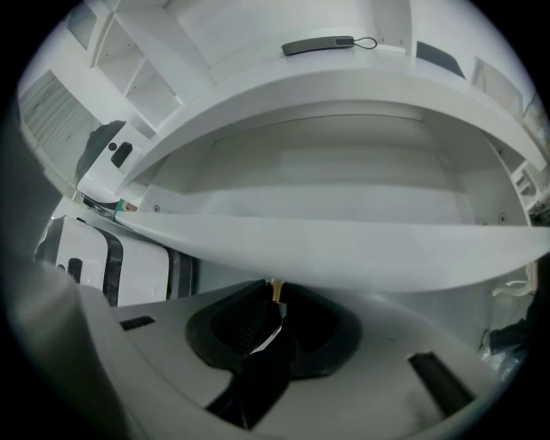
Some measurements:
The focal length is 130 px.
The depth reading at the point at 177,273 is 30.3in.
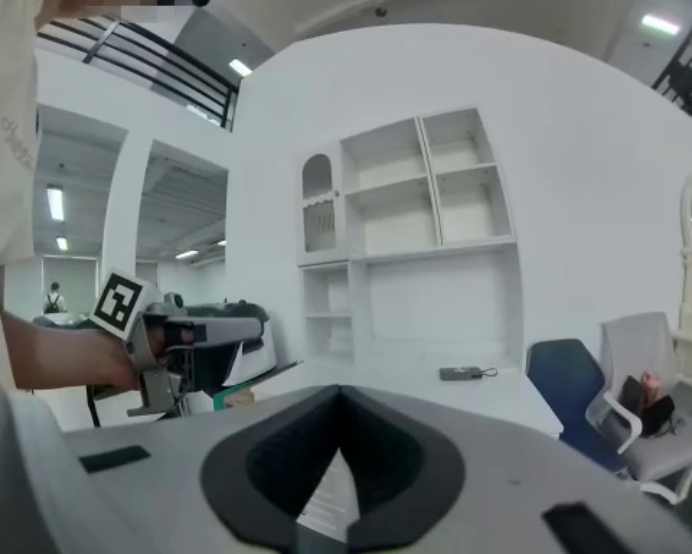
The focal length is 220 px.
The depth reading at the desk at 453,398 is 24.1in.
